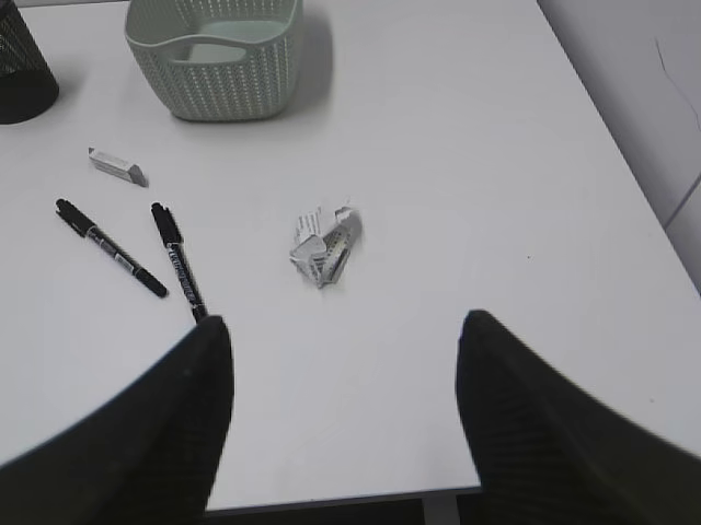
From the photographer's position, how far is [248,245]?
16.62 inches

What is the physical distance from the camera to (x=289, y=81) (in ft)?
1.624

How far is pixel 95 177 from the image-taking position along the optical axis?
0.472 meters

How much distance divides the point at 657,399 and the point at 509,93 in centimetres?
30.8

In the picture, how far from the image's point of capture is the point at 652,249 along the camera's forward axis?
410 millimetres

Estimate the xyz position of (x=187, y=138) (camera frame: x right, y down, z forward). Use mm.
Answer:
(-153, -97, 499)

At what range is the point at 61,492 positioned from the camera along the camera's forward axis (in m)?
0.060

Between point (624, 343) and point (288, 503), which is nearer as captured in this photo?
point (288, 503)

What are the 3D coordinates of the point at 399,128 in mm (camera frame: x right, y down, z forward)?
(43, -106, 499)

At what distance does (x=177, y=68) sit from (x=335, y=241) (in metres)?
0.202

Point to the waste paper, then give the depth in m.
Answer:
(324, 246), 0.397 m

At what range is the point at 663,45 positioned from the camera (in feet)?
1.438

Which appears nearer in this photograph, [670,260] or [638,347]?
[638,347]

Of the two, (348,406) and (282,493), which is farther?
(348,406)

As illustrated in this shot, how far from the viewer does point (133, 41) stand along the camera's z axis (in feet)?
1.444

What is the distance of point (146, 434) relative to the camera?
0.245 feet

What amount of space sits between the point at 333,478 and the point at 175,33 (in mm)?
461

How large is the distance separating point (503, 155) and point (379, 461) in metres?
0.282
